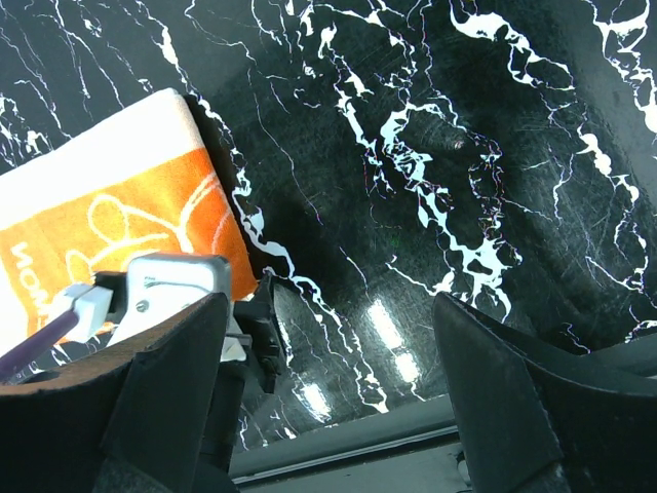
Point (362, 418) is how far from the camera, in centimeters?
It's roughly 36.4 centimeters from the lens.

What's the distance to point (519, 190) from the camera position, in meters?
0.269 meters or so.

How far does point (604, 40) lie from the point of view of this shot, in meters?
0.232 meters from the camera.

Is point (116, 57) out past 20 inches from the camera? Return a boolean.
False

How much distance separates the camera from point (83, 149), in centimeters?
36.1 centimeters or so.

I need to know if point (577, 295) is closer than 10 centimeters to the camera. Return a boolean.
False

